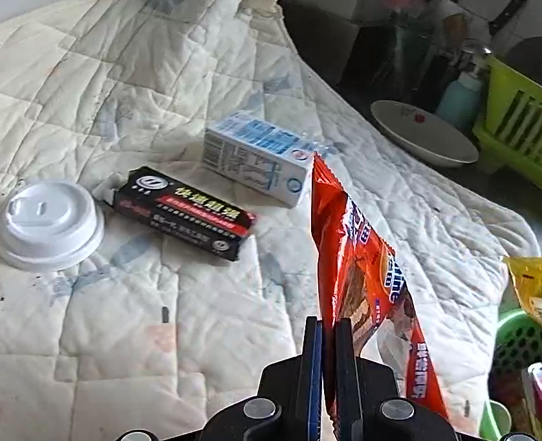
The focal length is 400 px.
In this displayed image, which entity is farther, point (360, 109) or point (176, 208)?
point (360, 109)

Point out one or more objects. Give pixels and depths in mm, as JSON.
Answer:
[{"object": "white cup lid", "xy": [46, 225], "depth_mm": 264}, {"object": "red snack wrapper", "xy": [359, 263], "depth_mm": 145}, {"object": "cream quilt", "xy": [2, 121], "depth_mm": 319}, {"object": "milk carton", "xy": [256, 156], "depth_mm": 359}, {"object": "black box", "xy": [184, 214], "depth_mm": 296}]

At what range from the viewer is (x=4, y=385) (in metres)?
0.182

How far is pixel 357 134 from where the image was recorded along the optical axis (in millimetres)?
506

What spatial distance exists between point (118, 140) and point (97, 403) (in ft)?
0.907

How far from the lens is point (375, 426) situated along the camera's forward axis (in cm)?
7.5

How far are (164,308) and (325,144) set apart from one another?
0.996 ft

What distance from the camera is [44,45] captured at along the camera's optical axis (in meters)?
0.334

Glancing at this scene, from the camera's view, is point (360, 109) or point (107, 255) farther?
point (360, 109)

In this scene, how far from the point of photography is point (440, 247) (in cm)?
38.1

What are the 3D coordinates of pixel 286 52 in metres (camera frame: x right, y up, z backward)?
(0.017, 0.235, -0.527)

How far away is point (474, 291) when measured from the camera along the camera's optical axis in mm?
337

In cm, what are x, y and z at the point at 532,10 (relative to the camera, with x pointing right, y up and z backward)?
(55.0, 47.2, -64.4)

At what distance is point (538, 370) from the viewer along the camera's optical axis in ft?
1.263

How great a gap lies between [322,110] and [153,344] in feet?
1.264

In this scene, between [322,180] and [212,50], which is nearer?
[322,180]

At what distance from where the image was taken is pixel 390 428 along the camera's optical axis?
2.80 inches

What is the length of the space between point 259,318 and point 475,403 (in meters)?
0.173
